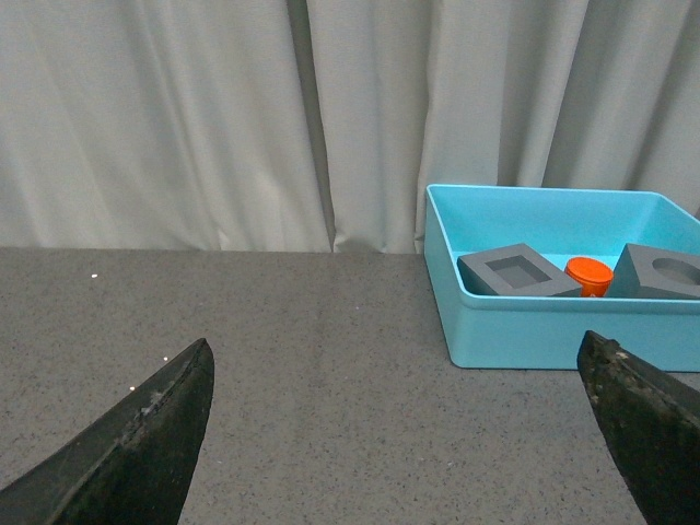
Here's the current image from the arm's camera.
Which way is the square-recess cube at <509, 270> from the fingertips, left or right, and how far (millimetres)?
Right by 163 mm.

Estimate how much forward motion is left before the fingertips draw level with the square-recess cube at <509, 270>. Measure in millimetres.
About 329 mm.

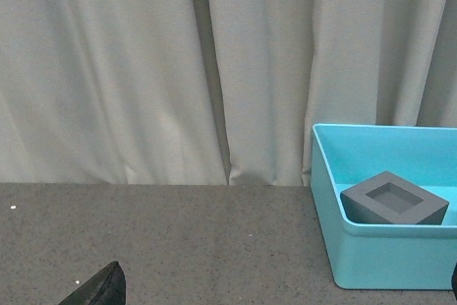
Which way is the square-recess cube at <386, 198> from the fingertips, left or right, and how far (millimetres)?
Right by 161 mm.

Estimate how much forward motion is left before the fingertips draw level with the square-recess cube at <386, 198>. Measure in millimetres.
About 335 mm.

